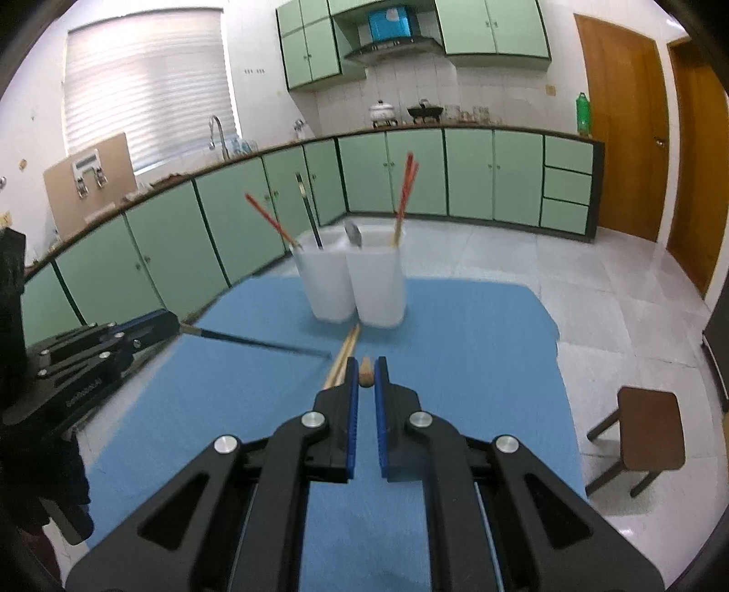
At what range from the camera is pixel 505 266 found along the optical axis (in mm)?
1442

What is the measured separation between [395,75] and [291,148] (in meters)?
1.309

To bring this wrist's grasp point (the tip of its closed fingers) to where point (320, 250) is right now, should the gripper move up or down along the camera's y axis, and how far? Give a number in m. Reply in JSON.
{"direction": "up", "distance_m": 0.097}

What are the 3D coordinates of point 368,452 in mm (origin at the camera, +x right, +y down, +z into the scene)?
(3, 150, 243)

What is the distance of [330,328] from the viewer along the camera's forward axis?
40.8 centimetres

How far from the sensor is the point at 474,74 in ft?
5.429

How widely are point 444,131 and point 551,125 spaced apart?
3.269 ft

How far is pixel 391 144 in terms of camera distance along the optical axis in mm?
1937

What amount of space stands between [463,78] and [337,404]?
265.1 cm

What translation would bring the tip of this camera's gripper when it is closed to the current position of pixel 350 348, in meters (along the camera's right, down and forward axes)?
(-0.021, 0.030, 0.236)

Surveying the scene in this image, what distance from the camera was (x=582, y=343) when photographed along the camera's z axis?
0.882 meters

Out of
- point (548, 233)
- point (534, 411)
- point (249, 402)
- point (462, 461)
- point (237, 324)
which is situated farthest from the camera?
point (548, 233)

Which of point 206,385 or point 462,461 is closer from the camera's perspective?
point 462,461

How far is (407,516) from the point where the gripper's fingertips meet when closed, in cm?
16.2

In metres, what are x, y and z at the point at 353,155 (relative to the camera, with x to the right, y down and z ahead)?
(-0.098, -1.202, 2.138)

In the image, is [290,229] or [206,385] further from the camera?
[290,229]

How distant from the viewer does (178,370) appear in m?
0.364

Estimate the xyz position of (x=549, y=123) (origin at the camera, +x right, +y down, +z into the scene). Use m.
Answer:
(1.519, -1.444, 1.583)

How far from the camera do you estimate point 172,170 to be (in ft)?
4.794

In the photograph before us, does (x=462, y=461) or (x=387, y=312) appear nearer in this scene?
(x=462, y=461)

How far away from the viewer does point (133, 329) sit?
5.26 inches

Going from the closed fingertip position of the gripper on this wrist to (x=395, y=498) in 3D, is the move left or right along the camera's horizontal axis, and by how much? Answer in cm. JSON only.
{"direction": "right", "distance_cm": 2.6}

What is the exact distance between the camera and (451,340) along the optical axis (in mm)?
353

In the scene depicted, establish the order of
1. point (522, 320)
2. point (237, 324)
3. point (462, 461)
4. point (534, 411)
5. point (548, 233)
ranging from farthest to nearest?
point (548, 233) → point (237, 324) → point (522, 320) → point (534, 411) → point (462, 461)

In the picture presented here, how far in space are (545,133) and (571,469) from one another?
6.430 feet

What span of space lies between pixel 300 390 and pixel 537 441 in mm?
274

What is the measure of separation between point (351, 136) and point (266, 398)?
7.431ft
